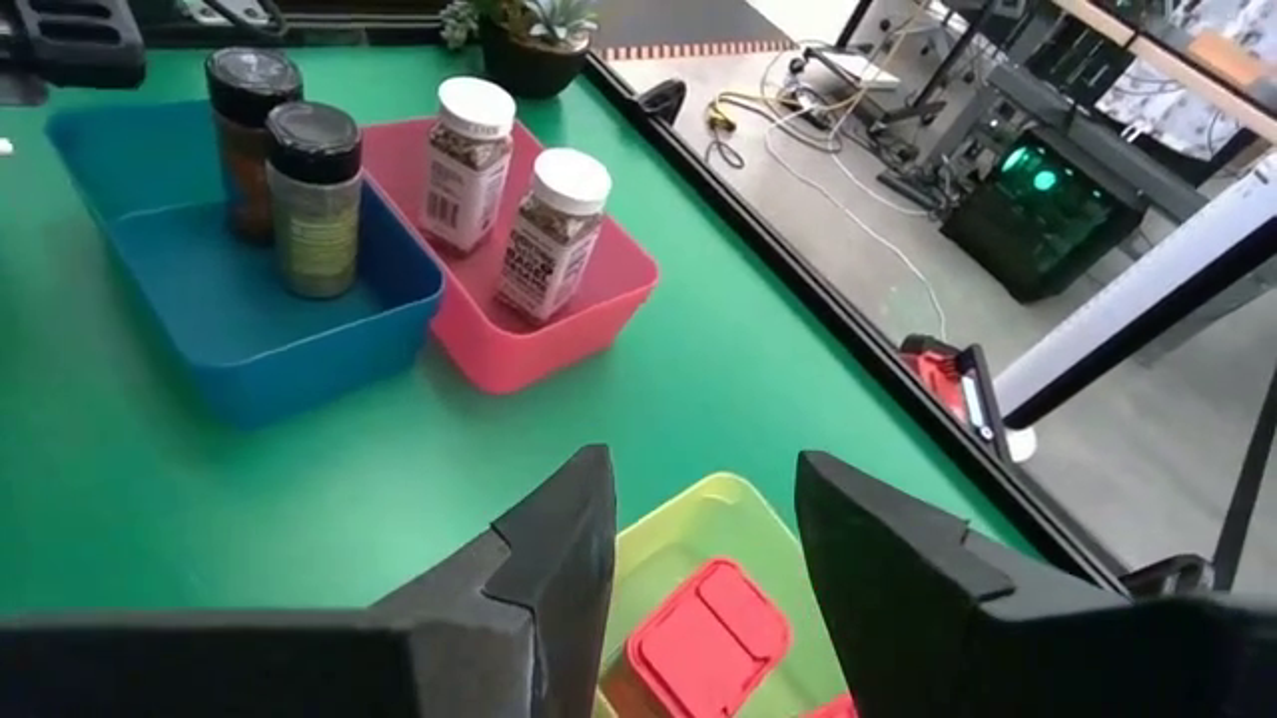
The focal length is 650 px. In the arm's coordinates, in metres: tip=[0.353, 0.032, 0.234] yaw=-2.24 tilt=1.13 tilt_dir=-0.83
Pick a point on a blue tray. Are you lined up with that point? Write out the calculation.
Blue tray: at (262, 328)
Spot straight below the gripper: below the image
Error right in the image ≈ -0.165 m
Error up in the image ≈ 0.199 m
Image right, in the arm's axes = (cos(yaw), sin(yaw)) = (cos(-2.24), sin(-2.24)) = (-0.620, -0.784)
Image up, in the arm's axes = (-sin(yaw), cos(yaw)) = (0.784, -0.620)
Move = error right × image right + error up × image up = -0.165 × (-0.620, -0.784) + 0.199 × (0.784, -0.620) = (0.258, 0.006) m
New position = tip + move = (0.353, 0.032) + (0.258, 0.006) = (0.611, 0.038) m
Length of the move = √(0.258² + 0.006²) = 0.258 m
Lined up (within 0.02 m)? 0.258 ≥ 0.02, so no
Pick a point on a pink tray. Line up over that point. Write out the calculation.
Pink tray: at (539, 358)
Spot straight below the gripper: below the image
Error right in the image ≈ -0.012 m
Error up in the image ≈ 0.196 m
Image right, in the arm's axes = (cos(yaw), sin(yaw)) = (cos(-2.24), sin(-2.24)) = (-0.620, -0.784)
Image up, in the arm's axes = (-sin(yaw), cos(yaw)) = (0.784, -0.620)
Move = error right × image right + error up × image up = -0.012 × (-0.620, -0.784) + 0.196 × (0.784, -0.620) = (0.161, -0.112) m
New position = tip + move = (0.353, 0.032) + (0.161, -0.112) = (0.514, -0.080) m
Length of the move = √(0.161² + (-0.112)²) = 0.196 m
Lined up before moving (within 0.02 m)? 0.196 ≥ 0.02, so no
